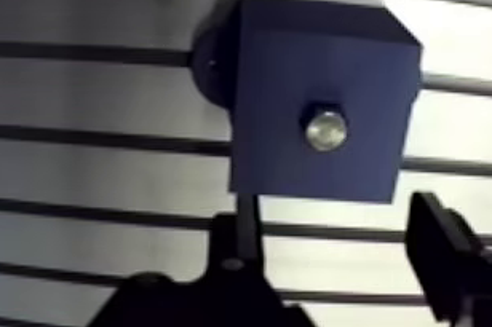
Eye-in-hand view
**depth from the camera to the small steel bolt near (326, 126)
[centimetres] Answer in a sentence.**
Relative to the camera, the small steel bolt near (326, 126) sits at a depth of 24.7 cm.

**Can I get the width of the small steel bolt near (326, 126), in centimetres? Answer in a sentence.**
Edge to edge, the small steel bolt near (326, 126) spans 1.7 cm.

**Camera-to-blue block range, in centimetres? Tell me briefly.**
The depth of the blue block is 24.1 cm.

